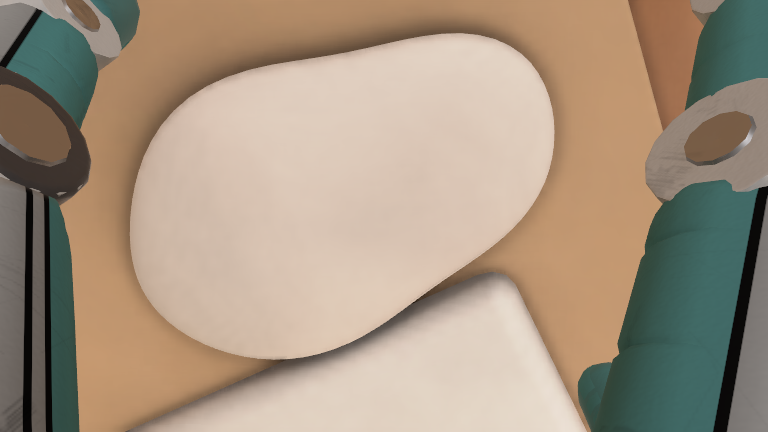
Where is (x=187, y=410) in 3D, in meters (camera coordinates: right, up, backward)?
(-0.102, -0.101, -0.261)

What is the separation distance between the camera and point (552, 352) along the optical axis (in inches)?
10.28

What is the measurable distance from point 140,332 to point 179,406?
2.02 inches

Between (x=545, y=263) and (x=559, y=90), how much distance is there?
3.18 inches

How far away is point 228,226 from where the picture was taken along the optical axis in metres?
0.19

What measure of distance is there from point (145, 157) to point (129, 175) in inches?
0.83

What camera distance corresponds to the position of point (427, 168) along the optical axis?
0.18 m

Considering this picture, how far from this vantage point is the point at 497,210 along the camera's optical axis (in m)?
0.20

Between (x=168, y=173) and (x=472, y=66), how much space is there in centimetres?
11.6

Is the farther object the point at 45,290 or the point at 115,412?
the point at 115,412

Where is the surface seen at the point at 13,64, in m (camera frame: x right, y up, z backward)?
(-0.046, 0.019, -0.063)

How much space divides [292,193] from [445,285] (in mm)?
92

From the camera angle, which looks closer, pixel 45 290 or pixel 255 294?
pixel 45 290

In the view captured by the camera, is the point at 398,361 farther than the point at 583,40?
Yes

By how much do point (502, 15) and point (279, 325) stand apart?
150 mm

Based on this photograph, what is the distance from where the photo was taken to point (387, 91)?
17.5 cm

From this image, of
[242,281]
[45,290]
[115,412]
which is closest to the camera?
[45,290]

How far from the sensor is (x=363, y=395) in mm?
248

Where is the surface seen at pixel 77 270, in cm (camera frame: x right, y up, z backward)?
(-13.6, -2.4, -22.4)

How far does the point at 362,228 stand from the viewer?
0.19 metres

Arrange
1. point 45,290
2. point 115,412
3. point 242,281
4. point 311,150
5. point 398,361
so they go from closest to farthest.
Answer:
point 45,290 → point 311,150 → point 242,281 → point 398,361 → point 115,412

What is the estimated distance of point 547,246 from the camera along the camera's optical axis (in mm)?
230

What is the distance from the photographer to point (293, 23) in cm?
18.0
